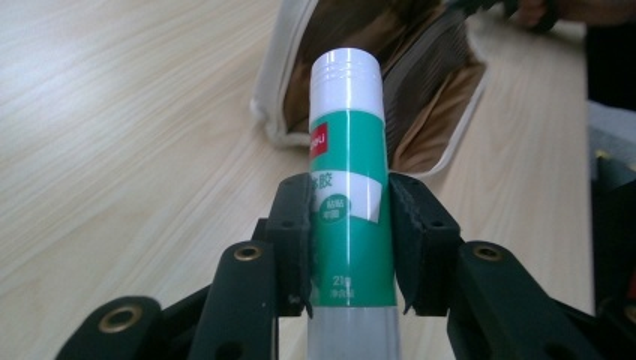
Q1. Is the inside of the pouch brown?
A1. Yes, it's brown

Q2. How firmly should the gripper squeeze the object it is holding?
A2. Gently but securely, without crushing it

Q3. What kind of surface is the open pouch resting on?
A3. It is resting on a light wood-grain tabletop.

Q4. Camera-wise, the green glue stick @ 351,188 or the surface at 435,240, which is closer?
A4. surface at 435,240

